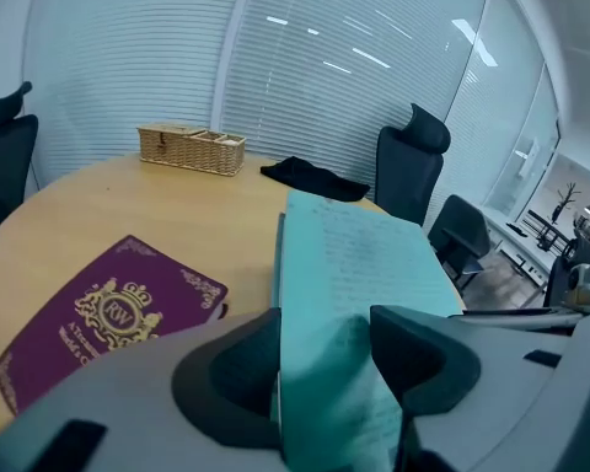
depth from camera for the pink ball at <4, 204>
No pink ball in view.
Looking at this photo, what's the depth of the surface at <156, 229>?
10.8 in.
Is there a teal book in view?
Yes.
